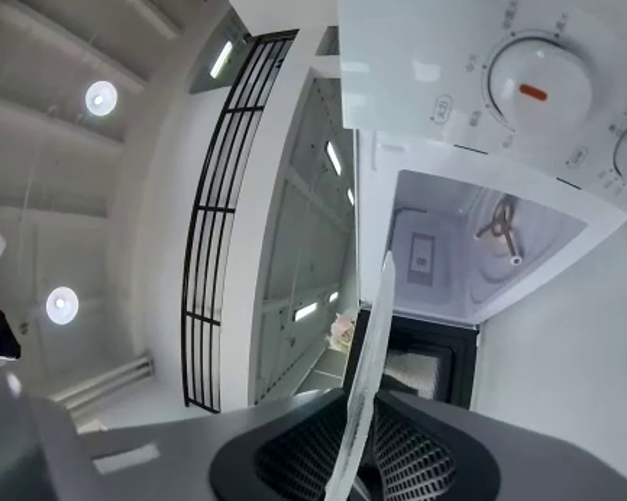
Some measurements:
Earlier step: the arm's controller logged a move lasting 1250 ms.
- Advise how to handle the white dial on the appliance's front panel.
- Grip its edges and turn it gently.
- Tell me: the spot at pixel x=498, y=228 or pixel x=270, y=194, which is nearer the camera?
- The spot at pixel x=498, y=228
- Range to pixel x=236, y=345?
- Approximately 2.62 m
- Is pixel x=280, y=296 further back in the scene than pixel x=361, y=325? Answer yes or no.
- Yes
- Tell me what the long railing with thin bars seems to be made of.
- It seems to be made of black-painted metal.
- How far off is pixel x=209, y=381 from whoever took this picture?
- Approximately 2.95 m
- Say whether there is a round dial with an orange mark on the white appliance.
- Yes, there is.
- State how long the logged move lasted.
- 1250 ms
